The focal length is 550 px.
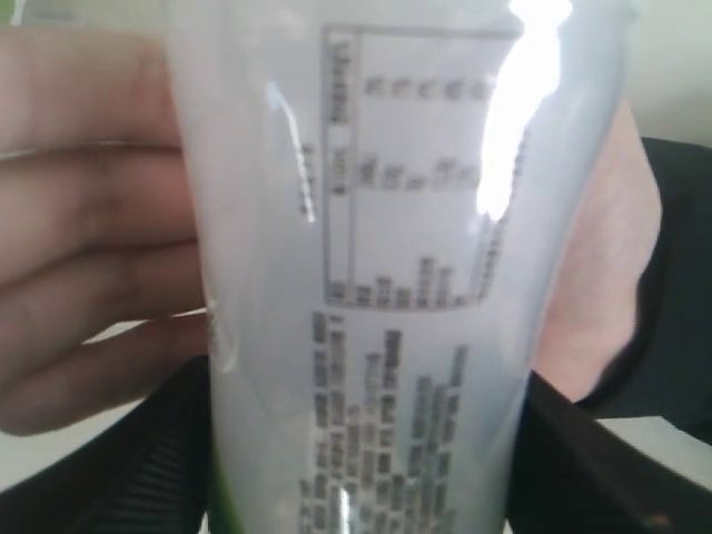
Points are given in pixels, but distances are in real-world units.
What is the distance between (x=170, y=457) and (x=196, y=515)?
0.068 ft

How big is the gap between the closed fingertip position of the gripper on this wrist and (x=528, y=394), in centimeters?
3.9

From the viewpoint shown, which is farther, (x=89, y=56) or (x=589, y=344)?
(x=589, y=344)

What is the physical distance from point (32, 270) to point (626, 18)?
230mm

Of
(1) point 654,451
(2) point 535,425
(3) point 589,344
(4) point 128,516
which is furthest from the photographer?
(1) point 654,451

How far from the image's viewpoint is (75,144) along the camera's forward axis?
95 millimetres

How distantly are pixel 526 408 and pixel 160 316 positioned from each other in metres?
0.078

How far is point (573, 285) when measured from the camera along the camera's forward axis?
0.131 m

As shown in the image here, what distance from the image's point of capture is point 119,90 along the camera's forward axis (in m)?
0.093

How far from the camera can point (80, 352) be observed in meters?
0.111

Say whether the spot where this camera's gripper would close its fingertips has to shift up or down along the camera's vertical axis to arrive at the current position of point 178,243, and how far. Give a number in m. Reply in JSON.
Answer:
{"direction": "up", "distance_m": 0.032}

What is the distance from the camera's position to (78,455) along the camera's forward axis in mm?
78

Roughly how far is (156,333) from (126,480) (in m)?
0.051

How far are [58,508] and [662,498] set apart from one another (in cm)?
7.2

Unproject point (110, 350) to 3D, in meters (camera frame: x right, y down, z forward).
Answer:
(-0.050, 0.022, 0.114)

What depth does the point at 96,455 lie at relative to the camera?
0.078 m

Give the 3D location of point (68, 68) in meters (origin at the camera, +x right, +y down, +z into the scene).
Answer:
(-0.045, -0.028, 0.087)

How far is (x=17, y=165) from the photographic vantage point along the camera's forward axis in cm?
9.0

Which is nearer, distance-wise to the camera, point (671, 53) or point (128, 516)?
point (128, 516)

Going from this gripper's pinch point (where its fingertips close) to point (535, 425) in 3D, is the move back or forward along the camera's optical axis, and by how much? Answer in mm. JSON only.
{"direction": "back", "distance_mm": 27}

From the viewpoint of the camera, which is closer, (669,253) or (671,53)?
(669,253)

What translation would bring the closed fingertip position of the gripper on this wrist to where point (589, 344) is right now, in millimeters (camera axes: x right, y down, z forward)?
(60, -7, 19)

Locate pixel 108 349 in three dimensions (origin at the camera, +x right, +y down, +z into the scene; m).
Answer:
(-0.051, 0.022, 0.114)

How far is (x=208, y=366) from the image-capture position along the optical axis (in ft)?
0.355

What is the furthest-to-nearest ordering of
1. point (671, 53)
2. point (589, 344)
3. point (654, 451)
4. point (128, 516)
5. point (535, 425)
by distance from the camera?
point (654, 451) > point (671, 53) > point (589, 344) > point (535, 425) > point (128, 516)

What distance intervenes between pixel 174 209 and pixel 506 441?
77 mm

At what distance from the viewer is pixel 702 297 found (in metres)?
0.147
